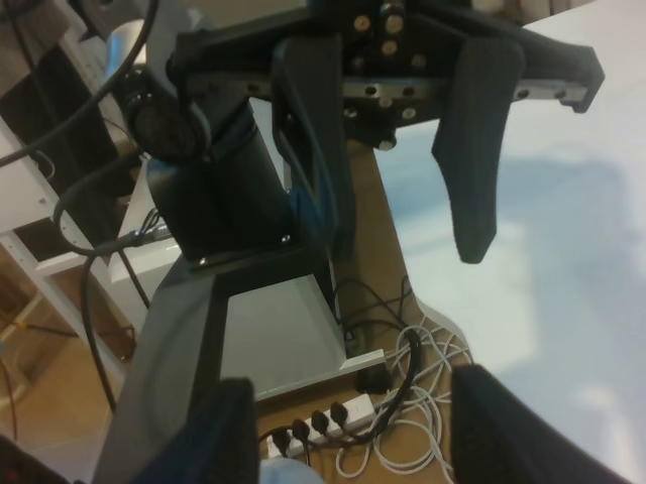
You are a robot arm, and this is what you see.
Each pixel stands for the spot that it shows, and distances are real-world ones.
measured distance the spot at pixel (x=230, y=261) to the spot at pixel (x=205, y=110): 4.6 in
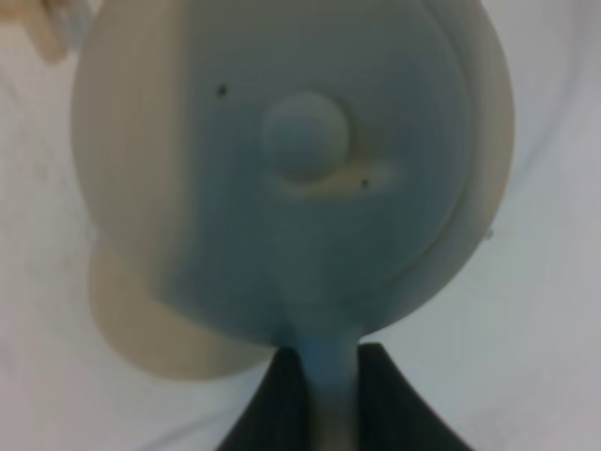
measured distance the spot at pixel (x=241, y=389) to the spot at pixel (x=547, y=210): 7.9 in
